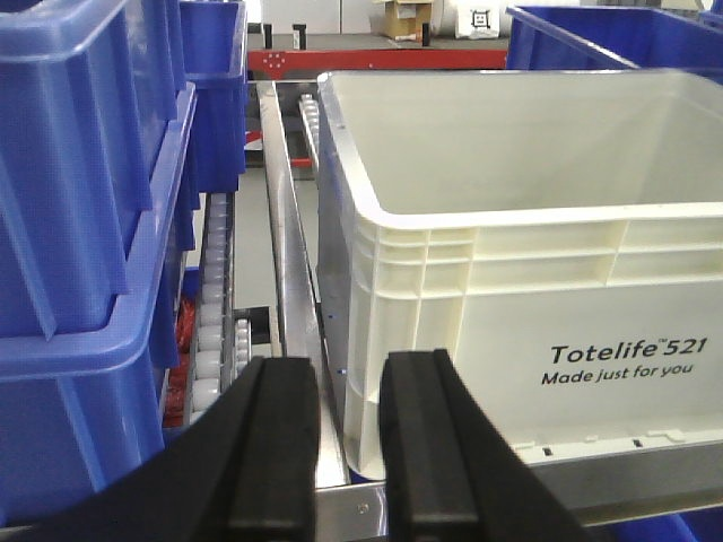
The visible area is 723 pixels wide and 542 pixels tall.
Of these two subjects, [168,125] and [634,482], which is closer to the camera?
[634,482]

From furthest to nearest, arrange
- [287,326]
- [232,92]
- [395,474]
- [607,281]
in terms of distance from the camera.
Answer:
1. [232,92]
2. [287,326]
3. [607,281]
4. [395,474]

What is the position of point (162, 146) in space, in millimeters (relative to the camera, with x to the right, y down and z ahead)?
(-167, -91, 502)

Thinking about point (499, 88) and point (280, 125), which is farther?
point (280, 125)

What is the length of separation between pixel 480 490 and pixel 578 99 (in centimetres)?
57.0

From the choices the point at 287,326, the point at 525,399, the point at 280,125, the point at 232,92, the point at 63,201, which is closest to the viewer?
the point at 63,201

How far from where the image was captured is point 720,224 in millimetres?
325

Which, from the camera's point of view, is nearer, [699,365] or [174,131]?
[699,365]

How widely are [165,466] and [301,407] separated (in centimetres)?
2.7

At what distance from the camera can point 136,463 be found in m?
0.350

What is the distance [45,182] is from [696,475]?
50.7cm

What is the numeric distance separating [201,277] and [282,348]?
0.163 m

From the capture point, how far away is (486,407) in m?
0.395

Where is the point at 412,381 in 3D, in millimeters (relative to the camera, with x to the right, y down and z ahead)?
(12, 25, 104)

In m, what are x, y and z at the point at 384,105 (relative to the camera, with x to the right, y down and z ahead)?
(0.035, -0.137, 0.539)

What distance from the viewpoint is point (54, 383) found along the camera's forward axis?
0.954 ft

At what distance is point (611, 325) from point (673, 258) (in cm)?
5.8

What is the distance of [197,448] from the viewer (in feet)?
0.274

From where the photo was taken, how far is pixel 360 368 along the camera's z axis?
0.378 m

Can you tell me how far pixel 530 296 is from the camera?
1.116ft

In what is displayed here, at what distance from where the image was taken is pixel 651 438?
439 millimetres

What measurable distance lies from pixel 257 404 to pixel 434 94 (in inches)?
19.20

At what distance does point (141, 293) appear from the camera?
0.323 metres
